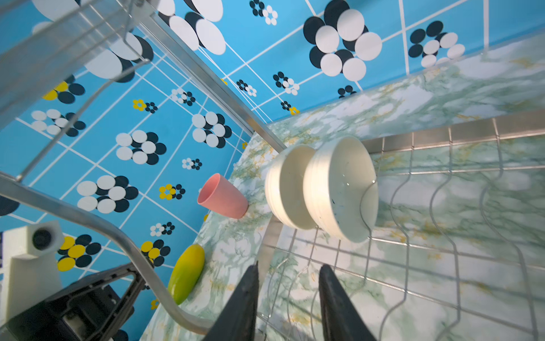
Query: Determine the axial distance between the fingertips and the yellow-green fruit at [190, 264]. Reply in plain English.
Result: Moving straight along its axis, the tool tip reaches the level of the yellow-green fruit at [190, 264] after 24.0cm.
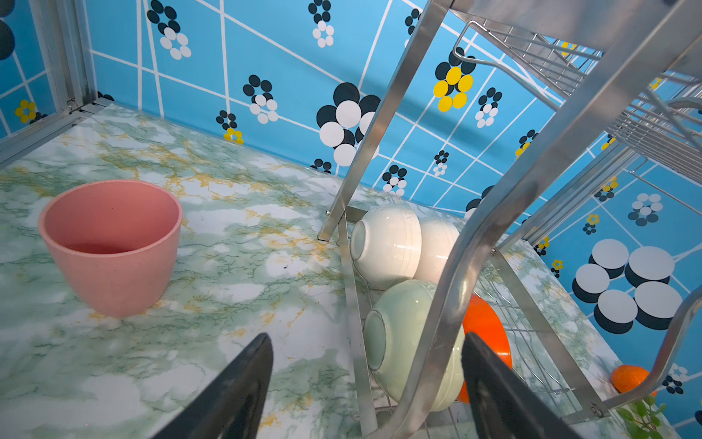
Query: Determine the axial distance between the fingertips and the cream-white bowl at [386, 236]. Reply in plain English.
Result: Moving straight along its axis, the tool tip reaches the level of the cream-white bowl at [386, 236] after 19.9cm.
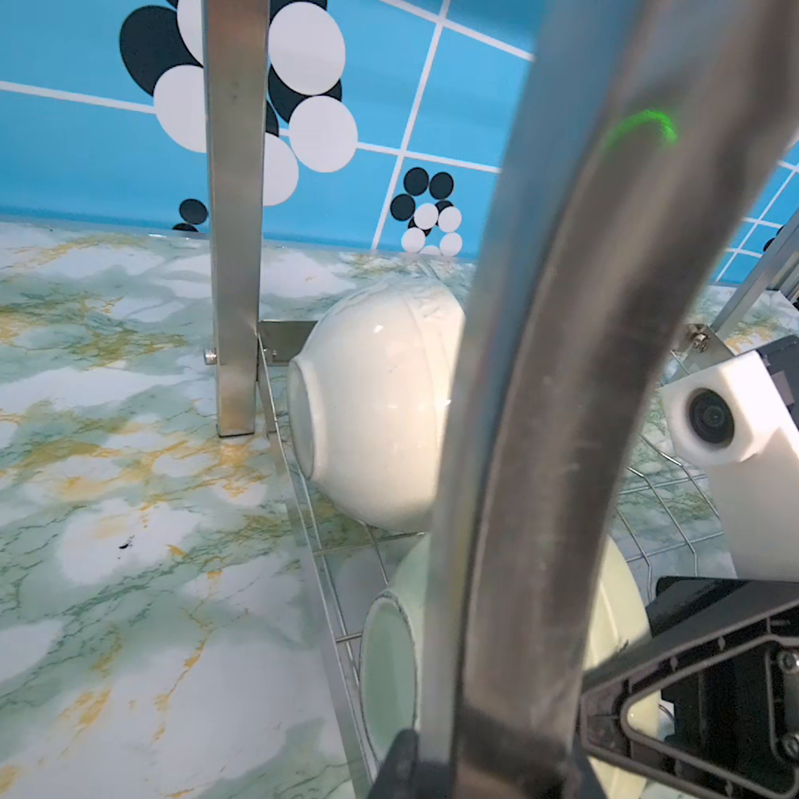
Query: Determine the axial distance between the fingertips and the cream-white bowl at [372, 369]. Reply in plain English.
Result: Moving straight along its axis, the tool tip reaches the level of the cream-white bowl at [372, 369] after 14.8cm.
